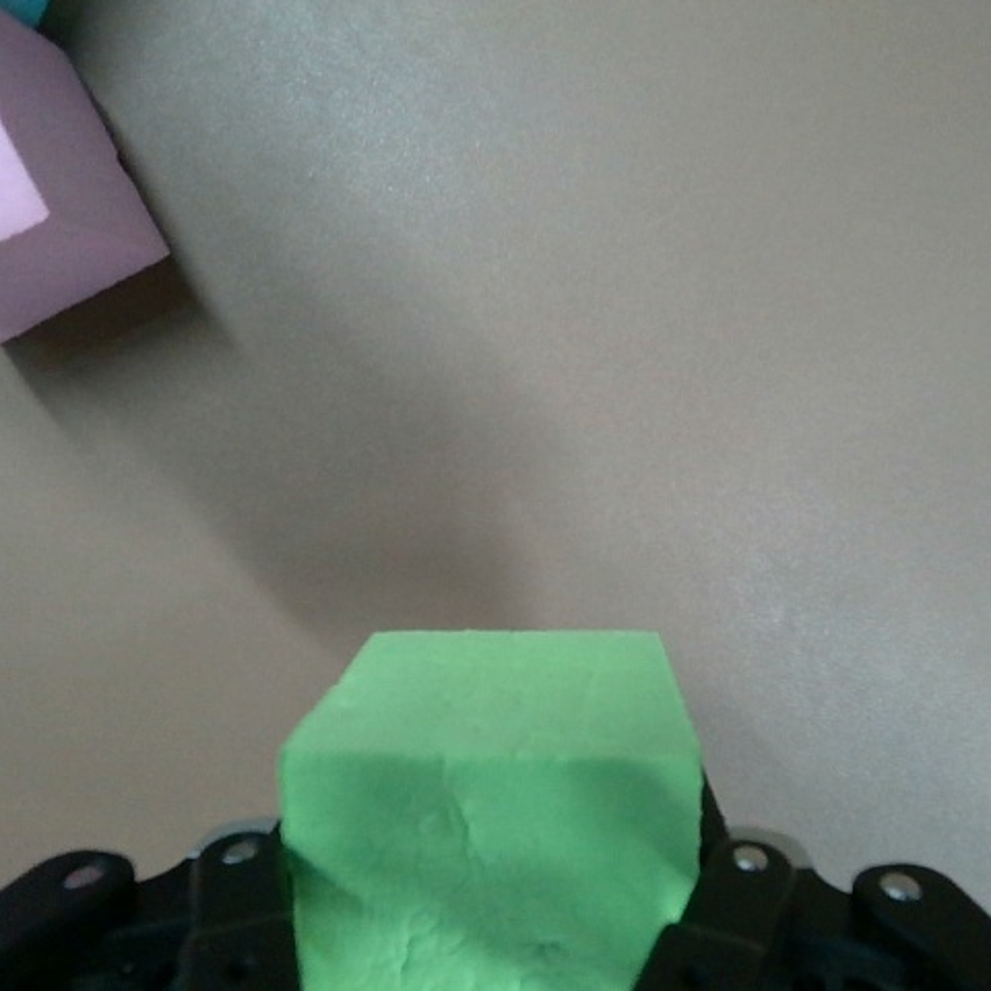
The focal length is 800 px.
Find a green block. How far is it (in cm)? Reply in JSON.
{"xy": [492, 789], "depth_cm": 10.7}
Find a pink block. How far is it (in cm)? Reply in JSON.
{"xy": [25, 217], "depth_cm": 17.9}
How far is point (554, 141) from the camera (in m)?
0.231
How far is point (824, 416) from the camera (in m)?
0.243
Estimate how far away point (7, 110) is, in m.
0.182
